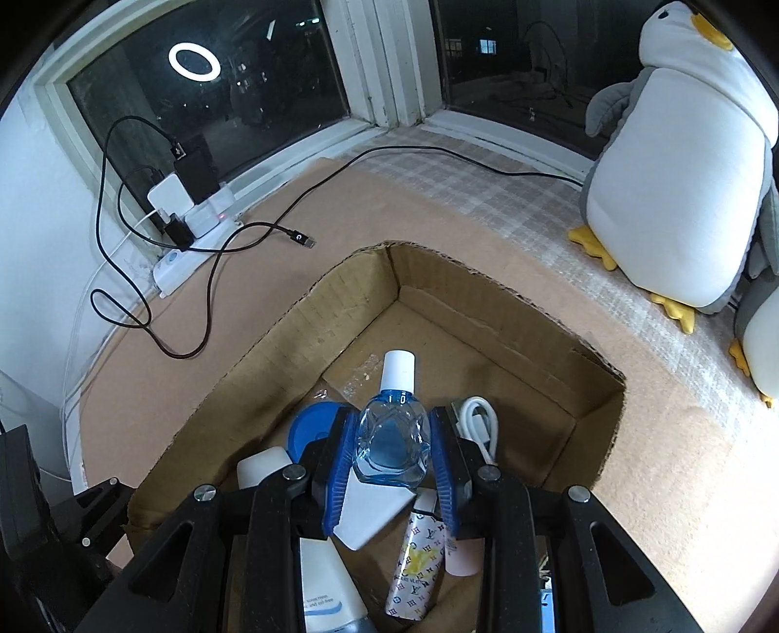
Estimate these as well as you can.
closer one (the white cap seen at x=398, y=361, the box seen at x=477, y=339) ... the white cap
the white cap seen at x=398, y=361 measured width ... 1.3 cm
